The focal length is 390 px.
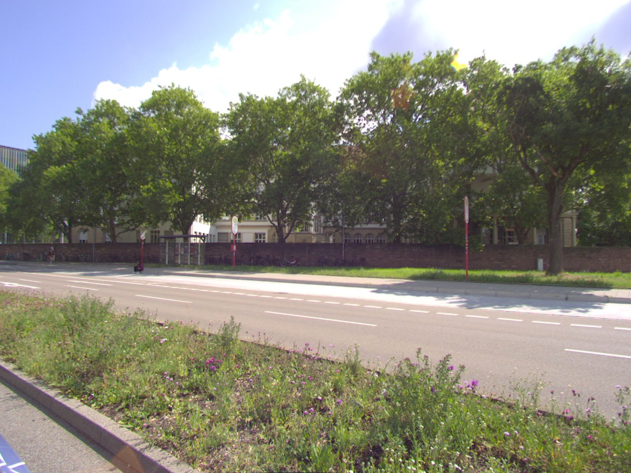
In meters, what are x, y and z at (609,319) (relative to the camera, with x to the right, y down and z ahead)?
(6.62, 1.83, 9.23)

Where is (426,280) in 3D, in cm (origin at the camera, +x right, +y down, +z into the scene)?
(499, 196, 1806)

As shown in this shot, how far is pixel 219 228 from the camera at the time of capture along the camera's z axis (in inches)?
2771

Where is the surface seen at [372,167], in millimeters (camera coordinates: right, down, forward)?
(4552, -5412, 31999)

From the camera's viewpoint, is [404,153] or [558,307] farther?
[404,153]

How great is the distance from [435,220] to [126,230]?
42683mm

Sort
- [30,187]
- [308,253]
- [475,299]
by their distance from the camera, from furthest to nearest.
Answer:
[30,187] → [308,253] → [475,299]

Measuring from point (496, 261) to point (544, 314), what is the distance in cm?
2776

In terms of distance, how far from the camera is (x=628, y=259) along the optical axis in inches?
1412

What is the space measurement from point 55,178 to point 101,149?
19.1ft

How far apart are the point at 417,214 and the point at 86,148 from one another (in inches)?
1341

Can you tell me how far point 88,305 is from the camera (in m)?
10.0

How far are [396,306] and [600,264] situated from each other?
108ft

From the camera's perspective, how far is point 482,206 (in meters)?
39.6

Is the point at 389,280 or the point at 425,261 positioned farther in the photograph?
the point at 425,261

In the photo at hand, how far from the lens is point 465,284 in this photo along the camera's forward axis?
1630cm

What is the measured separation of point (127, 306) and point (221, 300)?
2992mm

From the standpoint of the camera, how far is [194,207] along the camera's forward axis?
130ft

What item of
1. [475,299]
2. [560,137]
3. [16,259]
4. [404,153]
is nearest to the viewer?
[475,299]

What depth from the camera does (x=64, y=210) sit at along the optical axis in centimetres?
4369

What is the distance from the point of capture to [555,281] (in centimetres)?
1594

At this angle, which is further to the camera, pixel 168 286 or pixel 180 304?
pixel 168 286

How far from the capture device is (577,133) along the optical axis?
1670 centimetres
